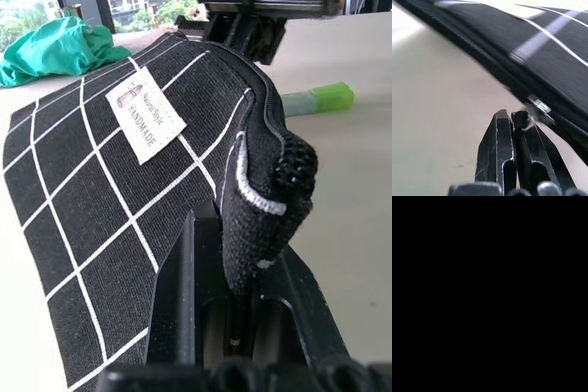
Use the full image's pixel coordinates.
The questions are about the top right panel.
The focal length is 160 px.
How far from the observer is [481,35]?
0.273 feet

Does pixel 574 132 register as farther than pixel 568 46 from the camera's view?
No

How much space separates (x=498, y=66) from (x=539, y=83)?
0.021 meters

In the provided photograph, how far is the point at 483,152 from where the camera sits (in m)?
0.067

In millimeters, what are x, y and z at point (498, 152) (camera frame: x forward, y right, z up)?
(62, 3, -21)

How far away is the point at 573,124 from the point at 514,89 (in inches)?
1.22

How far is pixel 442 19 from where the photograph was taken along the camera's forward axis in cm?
8.4

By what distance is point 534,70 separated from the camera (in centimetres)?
7.9

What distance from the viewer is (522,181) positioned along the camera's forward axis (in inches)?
2.54

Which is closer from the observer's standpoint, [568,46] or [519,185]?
[519,185]

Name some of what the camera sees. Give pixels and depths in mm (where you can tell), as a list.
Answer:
- little metal slider (539,105): 74 mm
- black pull cord (523,119)

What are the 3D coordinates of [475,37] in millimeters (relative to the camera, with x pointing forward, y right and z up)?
(83, -7, 31)

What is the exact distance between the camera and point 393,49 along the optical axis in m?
0.165

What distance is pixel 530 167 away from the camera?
61mm

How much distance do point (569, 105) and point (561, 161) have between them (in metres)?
0.025

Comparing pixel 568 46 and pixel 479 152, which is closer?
pixel 479 152

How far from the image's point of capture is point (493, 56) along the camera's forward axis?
0.079 m
